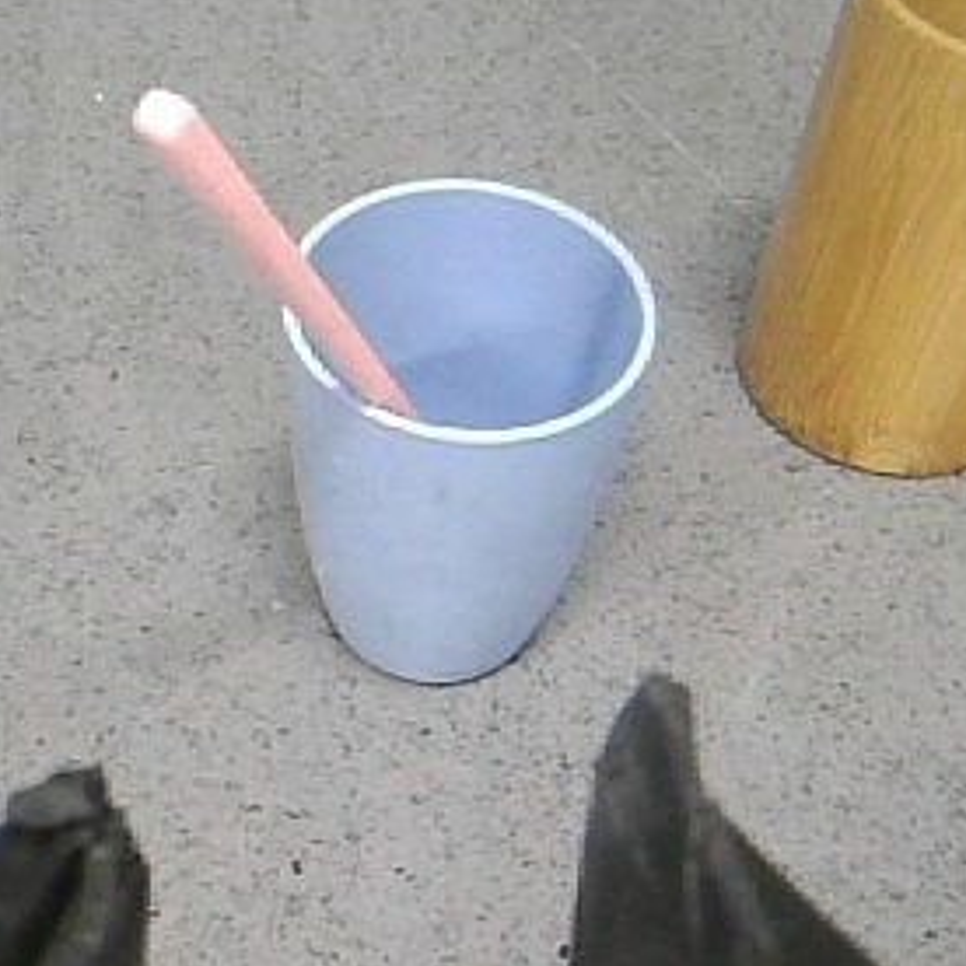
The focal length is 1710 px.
Input: need width of the cup near (509, 313)
[inches] Number only.
Output: 2.7
Input: Figure out the length of the cup near (509, 313). [inches] Number only.
Output: 4.6
